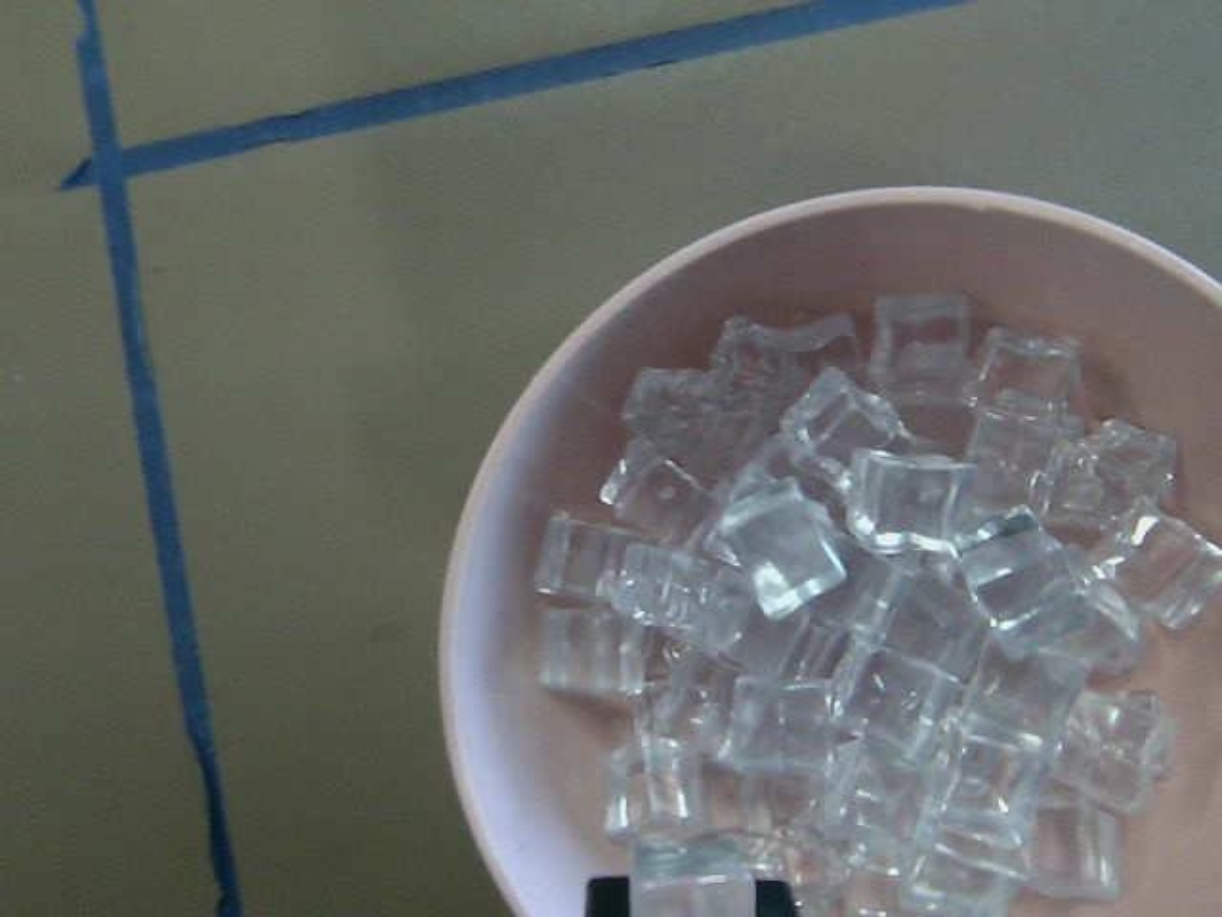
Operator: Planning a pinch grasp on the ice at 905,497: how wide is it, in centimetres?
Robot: 2.6 cm.
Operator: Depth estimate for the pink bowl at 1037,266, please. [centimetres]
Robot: 19.8 cm.
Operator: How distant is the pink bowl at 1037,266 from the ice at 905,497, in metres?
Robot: 0.060 m.
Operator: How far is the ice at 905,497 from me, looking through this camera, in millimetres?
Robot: 216 mm.
